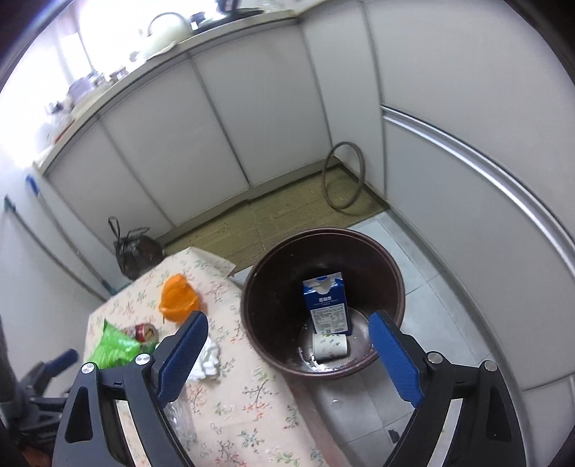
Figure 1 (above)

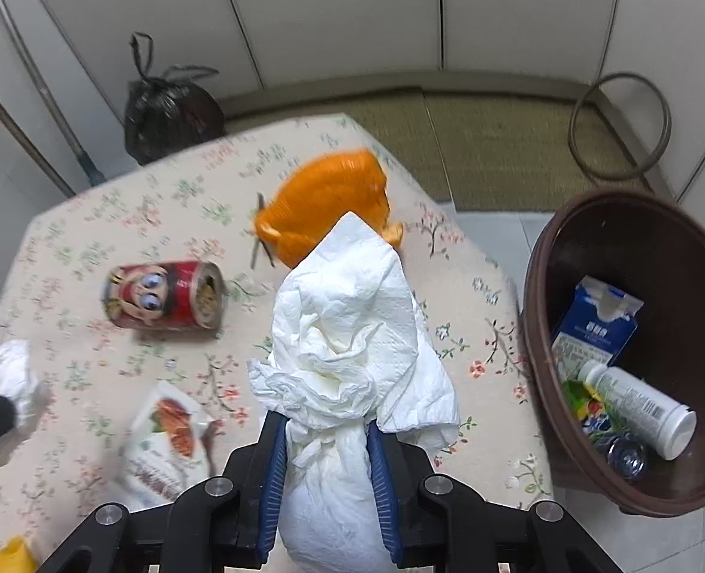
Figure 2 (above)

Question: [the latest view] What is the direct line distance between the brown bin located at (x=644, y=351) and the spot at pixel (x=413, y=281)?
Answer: That's roughly 13 inches.

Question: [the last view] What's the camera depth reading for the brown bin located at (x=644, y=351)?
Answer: About 13 inches.

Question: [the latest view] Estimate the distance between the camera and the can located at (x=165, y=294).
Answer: The can located at (x=165, y=294) sits about 9 inches away.

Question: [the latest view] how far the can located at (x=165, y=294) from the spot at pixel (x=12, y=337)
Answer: 11 inches

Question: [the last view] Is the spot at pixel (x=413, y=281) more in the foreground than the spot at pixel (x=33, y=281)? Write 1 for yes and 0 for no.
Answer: 1

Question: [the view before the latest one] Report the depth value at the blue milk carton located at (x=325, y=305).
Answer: 19 inches or so.

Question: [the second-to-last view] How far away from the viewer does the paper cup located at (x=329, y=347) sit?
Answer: I'd say 19 inches.

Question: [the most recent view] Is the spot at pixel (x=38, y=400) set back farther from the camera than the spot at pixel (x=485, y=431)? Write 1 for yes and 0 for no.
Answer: 0

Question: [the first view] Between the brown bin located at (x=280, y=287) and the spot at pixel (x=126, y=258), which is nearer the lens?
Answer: Looks like the brown bin located at (x=280, y=287).

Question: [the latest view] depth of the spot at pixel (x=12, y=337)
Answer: Maybe 11 inches.

